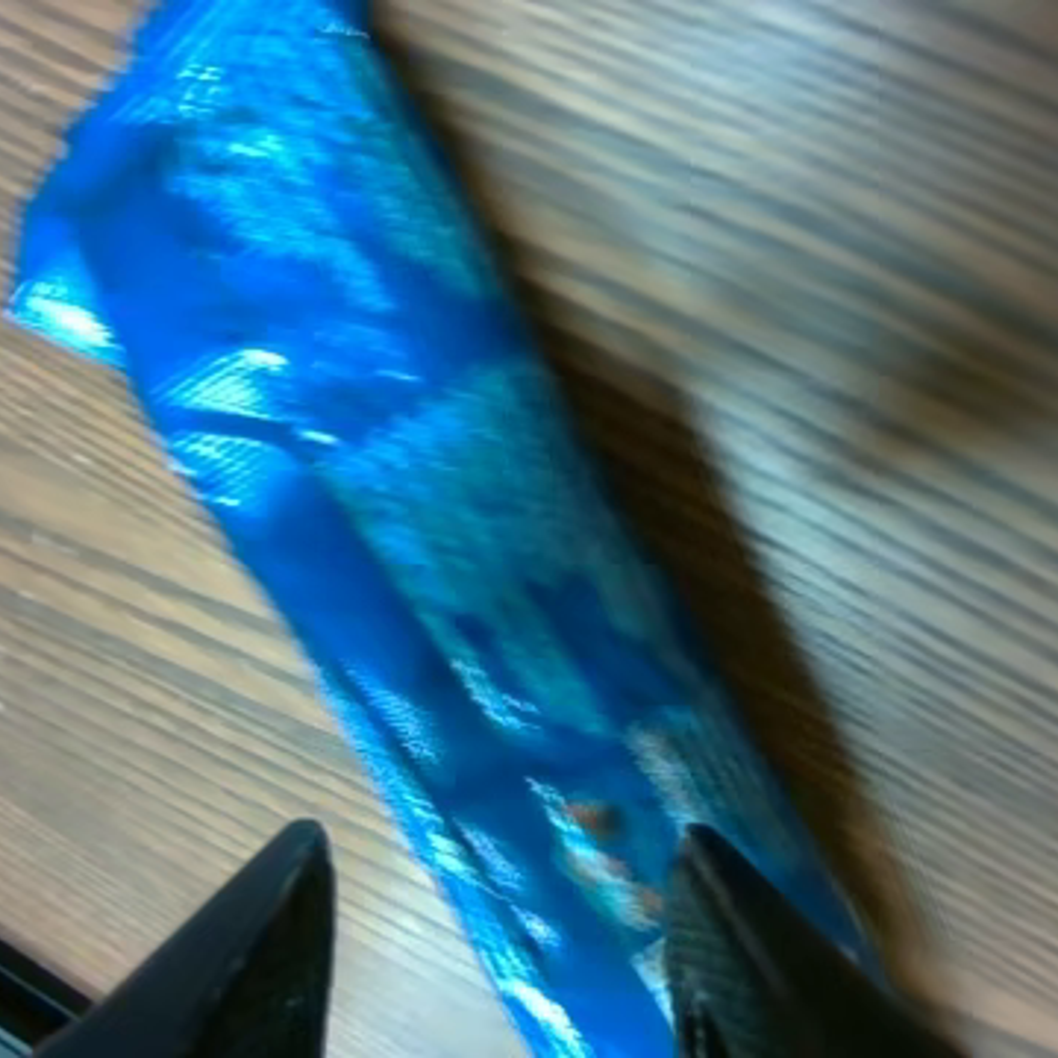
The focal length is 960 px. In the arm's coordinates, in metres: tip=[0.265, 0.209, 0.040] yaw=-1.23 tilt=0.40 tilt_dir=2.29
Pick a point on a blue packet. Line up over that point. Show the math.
Blue packet: at (257, 263)
Going straight down, the gripper lands at: (573, 705)
Gap right in the image ≈ -0.041 m
Gap up in the image ≈ 0.047 m
Image right, in the arm's axes = (cos(yaw), sin(yaw)) = (cos(-1.23), sin(-1.23)) = (0.334, -0.942)
Image up, in the arm's axes = (-sin(yaw), cos(yaw)) = (0.942, 0.334)
Move = gap right * image right + gap up * image up = -0.041 * (0.334, -0.942) + 0.047 * (0.942, 0.334) = (0.031, 0.054) m
Goal = tip + move = (0.265, 0.209) + (0.031, 0.054) = (0.296, 0.263) m
Length of the move = sqrt(0.031^2 + 0.054^2) = 0.062 m
Already lined up (within 0.02 m)? 0.062 >= 0.02, so no
